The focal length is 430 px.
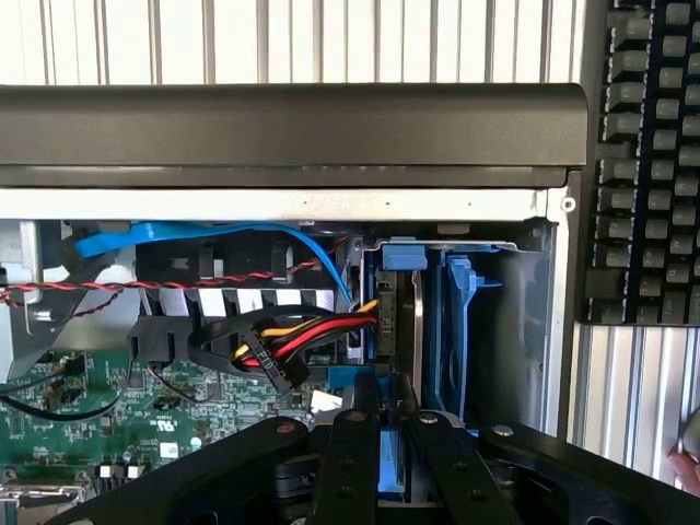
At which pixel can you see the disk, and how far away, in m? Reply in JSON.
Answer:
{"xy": [417, 319], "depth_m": 0.172}

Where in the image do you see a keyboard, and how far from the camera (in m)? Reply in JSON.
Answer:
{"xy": [646, 165], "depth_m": 0.277}

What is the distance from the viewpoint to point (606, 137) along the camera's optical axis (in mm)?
286

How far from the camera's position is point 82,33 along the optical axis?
313mm

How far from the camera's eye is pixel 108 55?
314 mm

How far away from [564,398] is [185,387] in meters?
0.260

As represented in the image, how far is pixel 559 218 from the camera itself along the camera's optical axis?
0.146 m

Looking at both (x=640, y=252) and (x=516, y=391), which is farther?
(x=640, y=252)

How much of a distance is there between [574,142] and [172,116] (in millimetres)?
136

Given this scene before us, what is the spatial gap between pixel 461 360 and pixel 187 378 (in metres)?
0.214

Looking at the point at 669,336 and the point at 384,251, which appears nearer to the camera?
the point at 384,251

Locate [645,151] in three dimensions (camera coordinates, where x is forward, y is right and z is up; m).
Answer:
(0.277, 0.193, 0.075)

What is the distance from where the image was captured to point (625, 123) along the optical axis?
0.276 m

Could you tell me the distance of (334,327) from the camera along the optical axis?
0.541 feet

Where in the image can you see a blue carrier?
(393,474)

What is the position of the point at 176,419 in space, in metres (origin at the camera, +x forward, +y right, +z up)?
(0.320, -0.129, -0.114)

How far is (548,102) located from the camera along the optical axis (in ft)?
0.474

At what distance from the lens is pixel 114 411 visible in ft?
1.052

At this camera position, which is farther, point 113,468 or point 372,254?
point 113,468

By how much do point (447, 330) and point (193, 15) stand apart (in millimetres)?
288
